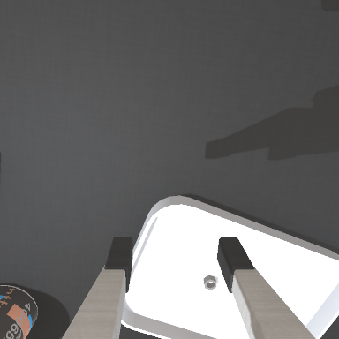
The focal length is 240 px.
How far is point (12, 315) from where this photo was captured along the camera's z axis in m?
0.232

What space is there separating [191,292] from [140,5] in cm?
28.5

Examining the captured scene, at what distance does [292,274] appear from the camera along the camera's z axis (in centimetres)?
26.4

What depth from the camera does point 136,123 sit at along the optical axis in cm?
21.3

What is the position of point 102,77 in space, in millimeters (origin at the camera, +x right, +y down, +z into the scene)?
(-58, -80, 201)

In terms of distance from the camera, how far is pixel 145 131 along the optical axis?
215mm

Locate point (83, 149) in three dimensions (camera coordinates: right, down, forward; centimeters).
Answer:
(-8.1, -1.9, 21.8)

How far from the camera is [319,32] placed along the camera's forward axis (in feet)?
0.647

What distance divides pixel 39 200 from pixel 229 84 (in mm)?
212

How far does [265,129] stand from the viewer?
0.718 feet

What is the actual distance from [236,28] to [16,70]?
189 millimetres

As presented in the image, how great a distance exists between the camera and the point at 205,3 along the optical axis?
0.188m

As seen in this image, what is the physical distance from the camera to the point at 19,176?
0.734 ft

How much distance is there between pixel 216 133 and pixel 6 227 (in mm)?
234
